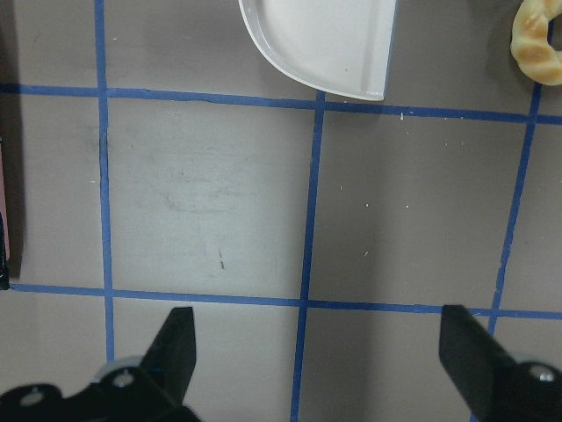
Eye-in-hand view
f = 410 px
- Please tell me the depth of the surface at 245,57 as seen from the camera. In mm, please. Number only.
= 440
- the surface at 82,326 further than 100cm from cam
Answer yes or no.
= no
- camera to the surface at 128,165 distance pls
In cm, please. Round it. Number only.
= 47
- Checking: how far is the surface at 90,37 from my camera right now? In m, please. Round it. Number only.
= 0.43
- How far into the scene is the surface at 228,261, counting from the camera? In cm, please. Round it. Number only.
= 49
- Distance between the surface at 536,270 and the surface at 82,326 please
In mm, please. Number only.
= 568
